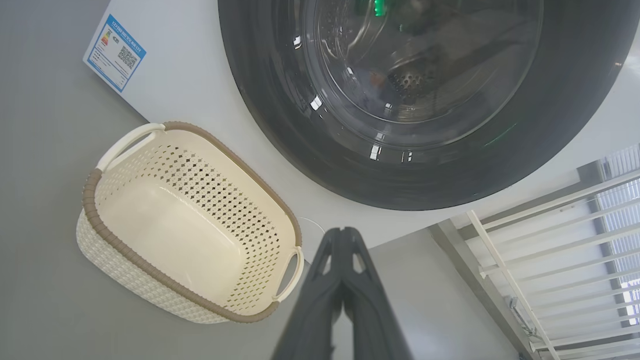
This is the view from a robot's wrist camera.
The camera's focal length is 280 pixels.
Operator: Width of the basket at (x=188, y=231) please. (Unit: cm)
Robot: 29.3 cm
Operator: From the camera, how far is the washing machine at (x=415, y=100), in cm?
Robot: 42.3 cm
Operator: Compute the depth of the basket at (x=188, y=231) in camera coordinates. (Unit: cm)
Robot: 49.6 cm
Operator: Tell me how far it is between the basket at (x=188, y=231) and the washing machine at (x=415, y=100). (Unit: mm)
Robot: 443 mm
